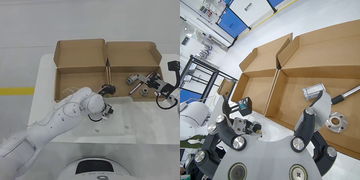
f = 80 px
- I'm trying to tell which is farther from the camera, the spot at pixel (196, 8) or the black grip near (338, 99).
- the spot at pixel (196, 8)
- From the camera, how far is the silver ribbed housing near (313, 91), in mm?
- ~255 mm
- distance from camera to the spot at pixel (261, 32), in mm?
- ~2393 mm
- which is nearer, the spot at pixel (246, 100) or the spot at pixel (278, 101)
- the spot at pixel (246, 100)
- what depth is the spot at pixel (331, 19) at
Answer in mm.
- ~1066 mm
